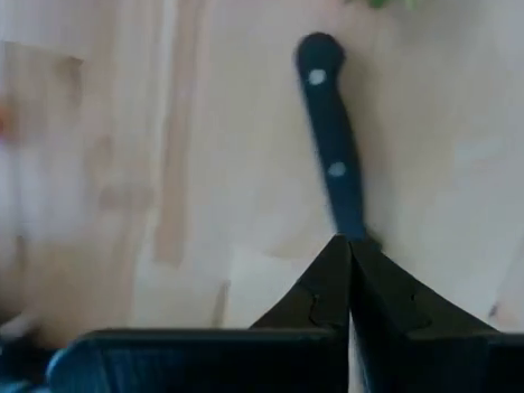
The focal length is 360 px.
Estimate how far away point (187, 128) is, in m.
0.17
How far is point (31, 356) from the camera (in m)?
0.22
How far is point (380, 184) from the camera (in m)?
0.17
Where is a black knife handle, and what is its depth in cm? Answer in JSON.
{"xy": [320, 52], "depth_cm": 14.9}
